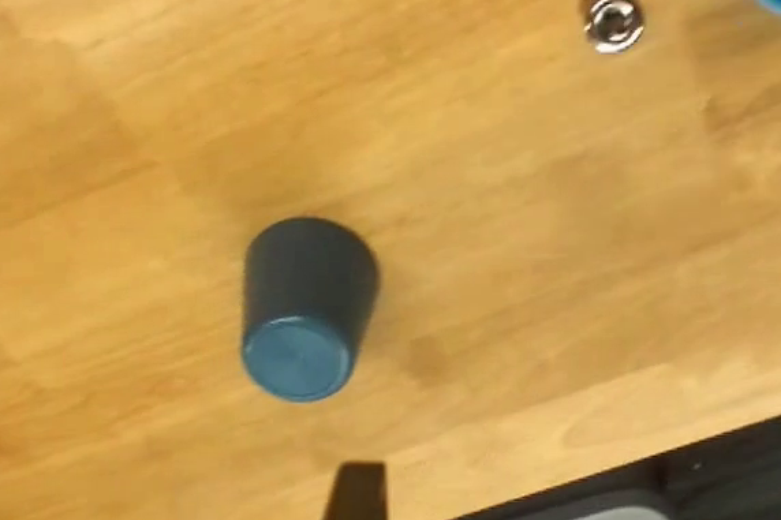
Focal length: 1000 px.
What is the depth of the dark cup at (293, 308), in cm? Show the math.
Physical size ≈ 6.5 cm
Edge pixels: (244, 307), (371, 312)
Apparent size = √((371 - 244)² + (312 - 307)²) = 127 px
Depth = focal length × physical size / apparent size = 1000 × 6.5 / 127 = 51.2 cm
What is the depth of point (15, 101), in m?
0.503
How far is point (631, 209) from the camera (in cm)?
54.9
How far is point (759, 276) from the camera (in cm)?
57.7
